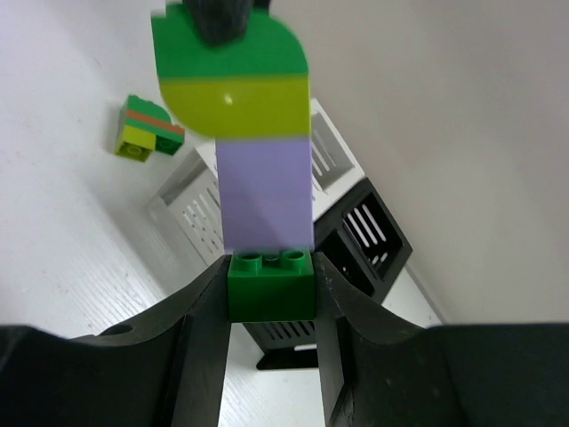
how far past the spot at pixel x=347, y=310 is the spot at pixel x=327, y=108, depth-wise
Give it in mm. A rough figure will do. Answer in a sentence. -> Depth difference is 519 millimetres.
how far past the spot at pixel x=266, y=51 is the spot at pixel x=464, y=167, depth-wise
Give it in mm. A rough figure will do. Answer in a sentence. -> Depth difference is 418 millimetres.
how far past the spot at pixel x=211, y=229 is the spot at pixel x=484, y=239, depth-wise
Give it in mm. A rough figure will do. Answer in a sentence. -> Depth difference is 243 millimetres.
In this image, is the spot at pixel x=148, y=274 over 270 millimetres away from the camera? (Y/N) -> Y
